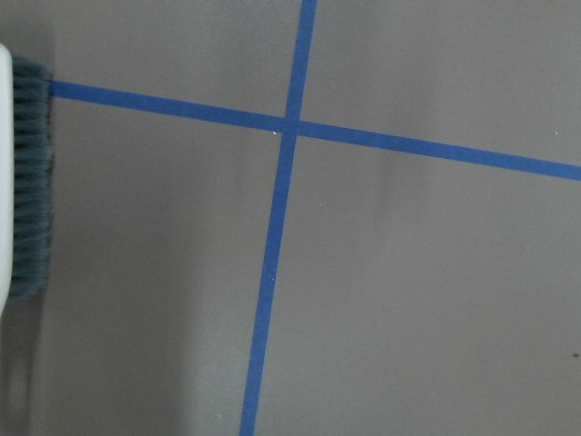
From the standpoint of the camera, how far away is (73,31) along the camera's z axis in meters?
0.265

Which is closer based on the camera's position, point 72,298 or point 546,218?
point 72,298

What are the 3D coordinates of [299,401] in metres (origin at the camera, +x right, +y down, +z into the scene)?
(0.005, 0.128, 0.291)

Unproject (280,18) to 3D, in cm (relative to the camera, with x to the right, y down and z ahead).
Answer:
(-0.7, -13.0, 27.6)

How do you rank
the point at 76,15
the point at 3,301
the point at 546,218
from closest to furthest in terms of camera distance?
1. the point at 3,301
2. the point at 76,15
3. the point at 546,218

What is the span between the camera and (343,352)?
0.292 meters

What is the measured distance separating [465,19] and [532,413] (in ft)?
0.940

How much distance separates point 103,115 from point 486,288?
0.285 m

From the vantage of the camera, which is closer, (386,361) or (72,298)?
(72,298)

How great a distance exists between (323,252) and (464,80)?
0.153 metres

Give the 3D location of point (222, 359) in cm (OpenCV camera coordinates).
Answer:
(-4.7, 9.7, 28.4)

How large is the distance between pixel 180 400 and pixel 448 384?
0.619ft

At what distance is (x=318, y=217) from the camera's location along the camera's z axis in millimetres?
285

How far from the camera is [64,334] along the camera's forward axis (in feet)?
0.899

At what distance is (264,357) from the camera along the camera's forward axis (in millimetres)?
287

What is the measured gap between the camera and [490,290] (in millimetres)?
299

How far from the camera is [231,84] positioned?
27.5 centimetres

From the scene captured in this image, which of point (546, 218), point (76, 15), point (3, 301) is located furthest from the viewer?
point (546, 218)

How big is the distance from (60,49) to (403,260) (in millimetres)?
264

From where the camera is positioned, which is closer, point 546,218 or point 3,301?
point 3,301

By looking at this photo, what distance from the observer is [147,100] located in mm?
271

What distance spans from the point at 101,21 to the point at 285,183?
0.510 ft

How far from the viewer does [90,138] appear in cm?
26.9
